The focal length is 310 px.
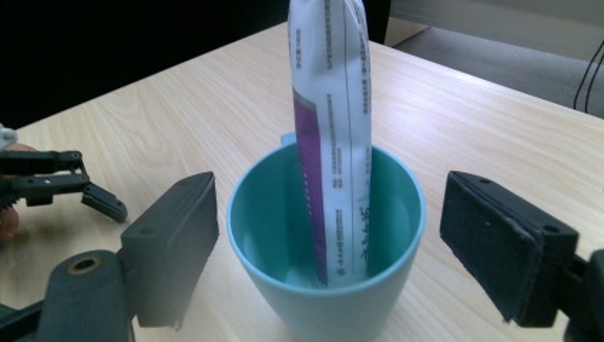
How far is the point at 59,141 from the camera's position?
1.301 feet

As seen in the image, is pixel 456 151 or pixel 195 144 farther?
pixel 195 144

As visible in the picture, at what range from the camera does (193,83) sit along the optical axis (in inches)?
18.11

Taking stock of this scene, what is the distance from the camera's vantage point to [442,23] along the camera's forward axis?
1470mm

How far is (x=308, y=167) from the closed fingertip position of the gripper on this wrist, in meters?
0.043

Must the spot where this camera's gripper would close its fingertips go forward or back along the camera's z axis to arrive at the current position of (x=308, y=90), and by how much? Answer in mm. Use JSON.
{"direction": "forward", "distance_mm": 24}

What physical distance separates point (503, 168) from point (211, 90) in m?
0.364

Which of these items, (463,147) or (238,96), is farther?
(238,96)

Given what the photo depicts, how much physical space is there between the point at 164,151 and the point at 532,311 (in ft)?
1.157

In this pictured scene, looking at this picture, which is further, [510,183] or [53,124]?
[53,124]

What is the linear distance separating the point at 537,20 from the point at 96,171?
1.529 metres

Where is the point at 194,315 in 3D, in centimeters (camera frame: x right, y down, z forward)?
(-7.3, 9.8, 21.0)

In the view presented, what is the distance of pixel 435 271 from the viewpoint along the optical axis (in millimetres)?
209

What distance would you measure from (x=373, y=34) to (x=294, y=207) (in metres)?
1.280

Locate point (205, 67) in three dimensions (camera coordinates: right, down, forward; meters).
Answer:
(-0.152, -0.167, 0.494)

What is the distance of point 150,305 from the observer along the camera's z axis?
0.066 metres

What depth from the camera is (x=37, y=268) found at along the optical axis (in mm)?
258

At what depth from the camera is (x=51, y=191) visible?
0.248 m

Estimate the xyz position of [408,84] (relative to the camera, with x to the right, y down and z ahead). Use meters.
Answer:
(0.133, -0.108, 0.382)

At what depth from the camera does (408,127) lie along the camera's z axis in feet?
1.059

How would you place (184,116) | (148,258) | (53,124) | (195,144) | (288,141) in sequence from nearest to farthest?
(148,258) → (288,141) → (195,144) → (184,116) → (53,124)

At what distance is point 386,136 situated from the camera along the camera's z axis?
317 millimetres

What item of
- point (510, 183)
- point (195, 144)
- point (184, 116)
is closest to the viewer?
point (510, 183)

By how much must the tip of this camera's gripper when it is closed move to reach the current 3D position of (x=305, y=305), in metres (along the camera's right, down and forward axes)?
(-0.007, 0.042, 0.003)

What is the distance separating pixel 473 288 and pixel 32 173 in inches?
13.46

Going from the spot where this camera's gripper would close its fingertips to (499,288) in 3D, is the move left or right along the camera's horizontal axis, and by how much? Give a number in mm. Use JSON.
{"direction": "right", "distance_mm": 38}

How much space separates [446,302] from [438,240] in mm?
46
